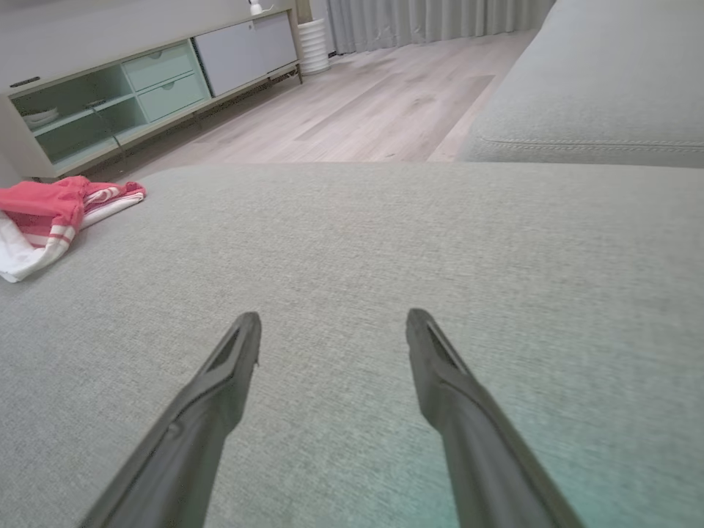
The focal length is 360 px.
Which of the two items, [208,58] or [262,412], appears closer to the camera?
[262,412]

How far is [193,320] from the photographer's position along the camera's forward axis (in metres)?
0.20

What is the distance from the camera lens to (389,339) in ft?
0.54

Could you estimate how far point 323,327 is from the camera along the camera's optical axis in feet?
0.58

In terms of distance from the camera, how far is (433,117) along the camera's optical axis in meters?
1.65

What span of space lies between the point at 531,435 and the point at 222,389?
0.338 ft

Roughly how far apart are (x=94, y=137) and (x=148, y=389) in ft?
6.95

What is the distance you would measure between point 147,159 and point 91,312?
2081 millimetres

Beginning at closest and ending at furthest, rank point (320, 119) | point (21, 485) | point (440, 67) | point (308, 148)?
point (21, 485) → point (308, 148) → point (320, 119) → point (440, 67)

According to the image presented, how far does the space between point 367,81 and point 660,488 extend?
107.31 inches

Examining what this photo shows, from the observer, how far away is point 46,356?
0.678 feet

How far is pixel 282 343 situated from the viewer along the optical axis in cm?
17.4

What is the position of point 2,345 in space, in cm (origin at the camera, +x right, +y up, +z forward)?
(-24.4, -5.6, 22.7)

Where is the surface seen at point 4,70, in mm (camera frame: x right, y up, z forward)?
(-1595, 901, 1565)

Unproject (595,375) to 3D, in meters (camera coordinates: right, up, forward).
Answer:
(0.089, -0.041, 0.133)

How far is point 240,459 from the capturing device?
13.2cm

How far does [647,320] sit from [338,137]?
1630 millimetres

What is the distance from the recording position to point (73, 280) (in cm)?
27.4

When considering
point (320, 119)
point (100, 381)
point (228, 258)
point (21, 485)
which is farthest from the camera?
point (320, 119)

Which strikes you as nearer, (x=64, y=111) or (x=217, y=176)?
(x=217, y=176)

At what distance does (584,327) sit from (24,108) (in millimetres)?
2222

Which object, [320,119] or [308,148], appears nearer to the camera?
[308,148]

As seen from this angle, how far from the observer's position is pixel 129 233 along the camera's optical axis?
1.066 feet
